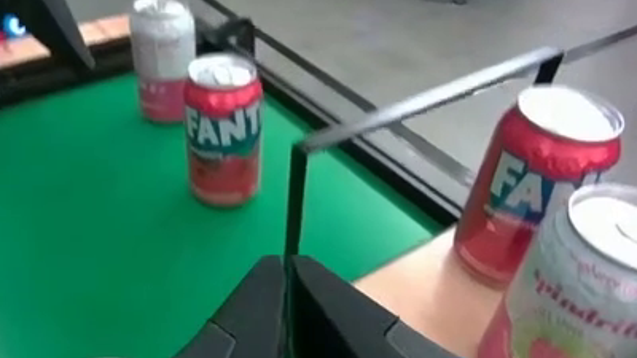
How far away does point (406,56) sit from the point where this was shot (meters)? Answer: 2.544 m
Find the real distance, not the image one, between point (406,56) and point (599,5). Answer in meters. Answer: 1.386 m
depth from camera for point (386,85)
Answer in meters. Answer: 2.315 m
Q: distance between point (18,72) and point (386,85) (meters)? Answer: 1.866 m
